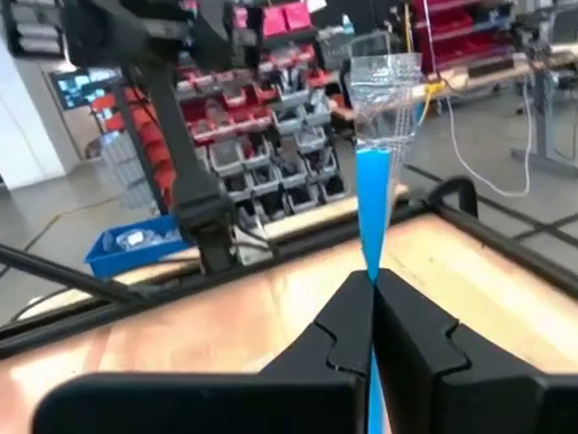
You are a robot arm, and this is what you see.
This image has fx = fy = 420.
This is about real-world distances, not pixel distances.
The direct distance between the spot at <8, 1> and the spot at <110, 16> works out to 6.9 cm.
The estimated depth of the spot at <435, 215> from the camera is 69.1 cm.
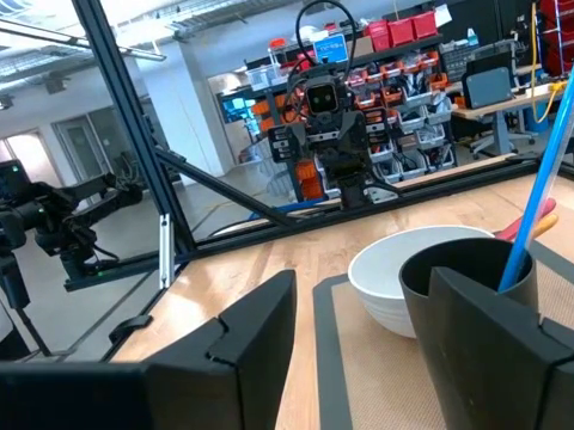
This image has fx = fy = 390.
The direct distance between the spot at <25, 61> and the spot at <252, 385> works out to 586.6 cm.
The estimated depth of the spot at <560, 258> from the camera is 41.2 cm.
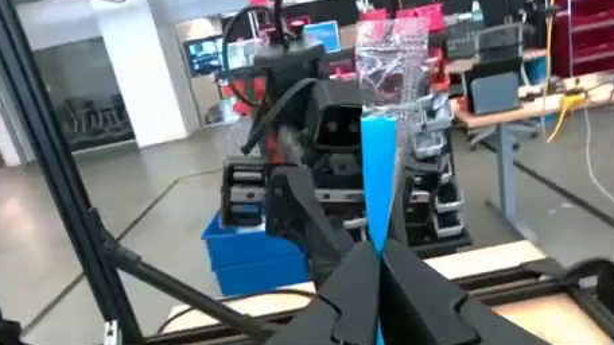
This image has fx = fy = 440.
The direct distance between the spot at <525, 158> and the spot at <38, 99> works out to 368.2 cm.
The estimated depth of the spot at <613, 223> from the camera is 237.9 cm.
